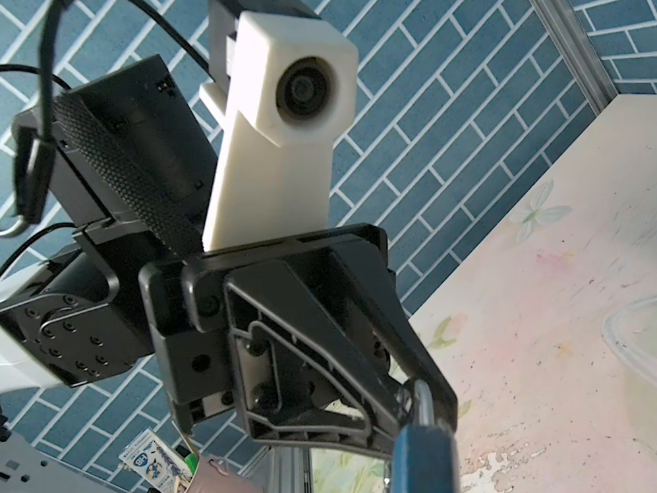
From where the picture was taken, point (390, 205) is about 71.7 centimetres away.
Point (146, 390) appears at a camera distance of 76.7 centimetres.
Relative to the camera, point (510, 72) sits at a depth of 67.4 centimetres.
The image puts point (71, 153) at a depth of 20.4 centimetres.
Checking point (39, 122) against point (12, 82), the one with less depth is point (39, 122).
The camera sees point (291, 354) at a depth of 14.9 centimetres.
